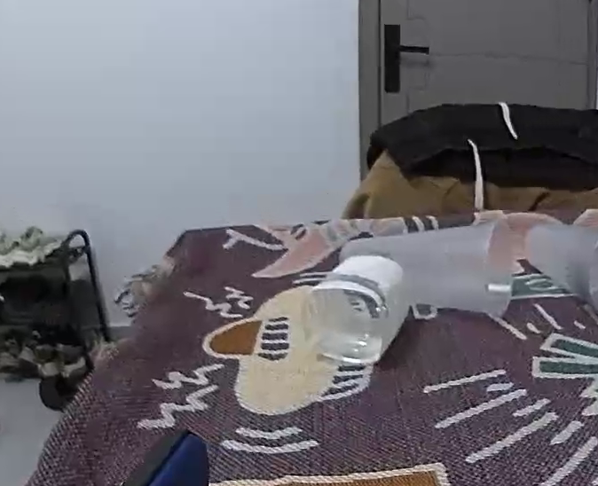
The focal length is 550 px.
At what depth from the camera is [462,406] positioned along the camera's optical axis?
337 mm

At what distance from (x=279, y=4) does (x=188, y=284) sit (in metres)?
1.474

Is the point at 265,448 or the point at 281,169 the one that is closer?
the point at 265,448

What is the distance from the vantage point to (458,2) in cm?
172.7

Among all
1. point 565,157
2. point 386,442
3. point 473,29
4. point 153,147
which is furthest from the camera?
point 153,147

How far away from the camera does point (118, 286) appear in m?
2.043

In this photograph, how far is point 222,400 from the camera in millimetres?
373

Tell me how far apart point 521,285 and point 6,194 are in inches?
79.50

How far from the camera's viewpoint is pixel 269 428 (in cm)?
33.6

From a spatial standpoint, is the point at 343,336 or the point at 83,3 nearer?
the point at 343,336

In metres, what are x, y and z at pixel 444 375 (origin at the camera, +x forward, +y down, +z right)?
(0.378, 0.097, 0.104)

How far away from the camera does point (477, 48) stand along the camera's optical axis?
5.813 ft

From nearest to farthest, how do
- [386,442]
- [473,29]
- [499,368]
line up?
[386,442] → [499,368] → [473,29]

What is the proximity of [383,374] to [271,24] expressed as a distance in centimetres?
162.8

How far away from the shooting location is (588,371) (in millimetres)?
354

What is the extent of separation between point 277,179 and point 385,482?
1.691m

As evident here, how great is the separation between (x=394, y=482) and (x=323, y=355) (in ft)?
0.515

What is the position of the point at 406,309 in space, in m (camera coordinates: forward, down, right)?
(0.444, 0.055, 0.089)

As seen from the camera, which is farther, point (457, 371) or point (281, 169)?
point (281, 169)

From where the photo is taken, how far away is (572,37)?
5.720 ft

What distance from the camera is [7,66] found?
1.814 m

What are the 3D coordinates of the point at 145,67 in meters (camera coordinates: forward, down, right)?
(1.818, -0.609, -0.564)

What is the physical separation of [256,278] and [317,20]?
1.411 metres
